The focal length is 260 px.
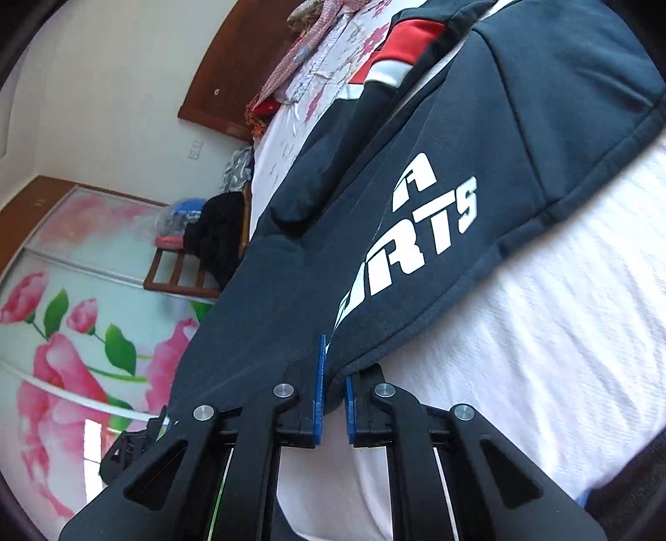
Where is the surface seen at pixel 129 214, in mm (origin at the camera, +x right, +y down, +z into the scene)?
(-1576, -500, 1480)

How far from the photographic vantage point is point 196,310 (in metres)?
1.345

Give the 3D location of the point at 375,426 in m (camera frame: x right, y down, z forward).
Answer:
(0.012, 0.043, 0.066)

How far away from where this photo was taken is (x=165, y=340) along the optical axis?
1115mm

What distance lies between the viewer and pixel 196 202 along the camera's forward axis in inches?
46.79

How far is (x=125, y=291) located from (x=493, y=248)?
164.7cm

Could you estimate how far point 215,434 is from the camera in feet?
0.198

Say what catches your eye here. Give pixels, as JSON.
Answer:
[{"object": "floral wardrobe door", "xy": [75, 316]}, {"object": "pants", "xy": [416, 200]}]

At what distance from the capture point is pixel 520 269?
12.2cm

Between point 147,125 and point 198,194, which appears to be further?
point 198,194

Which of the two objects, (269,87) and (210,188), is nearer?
(269,87)

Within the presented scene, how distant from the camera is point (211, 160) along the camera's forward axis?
1672 millimetres

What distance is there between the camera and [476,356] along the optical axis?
0.444 feet

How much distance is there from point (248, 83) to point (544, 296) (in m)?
1.912

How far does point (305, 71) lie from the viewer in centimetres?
77.6

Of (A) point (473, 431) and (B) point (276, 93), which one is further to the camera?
(B) point (276, 93)

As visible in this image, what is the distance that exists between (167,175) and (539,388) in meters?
2.294

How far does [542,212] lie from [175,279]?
52.70 inches
